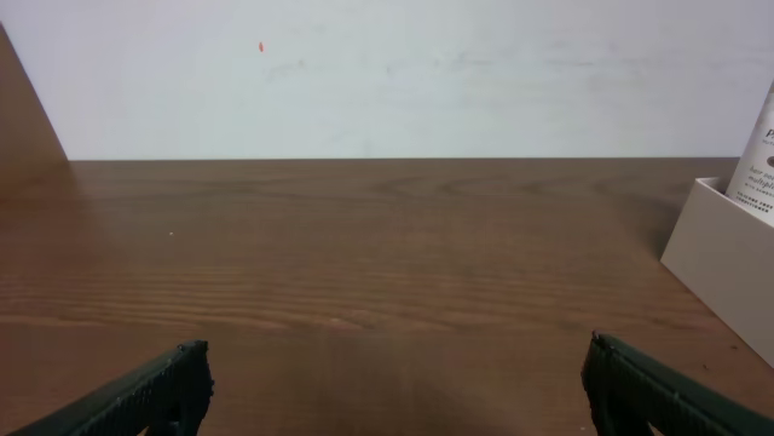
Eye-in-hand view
> fingertips to the white tube seen at [751, 187] under 700 mm?
Yes
